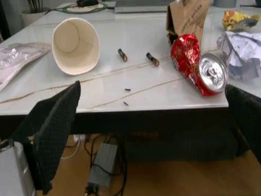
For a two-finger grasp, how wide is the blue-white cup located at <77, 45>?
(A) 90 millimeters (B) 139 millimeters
(A) 90 millimeters
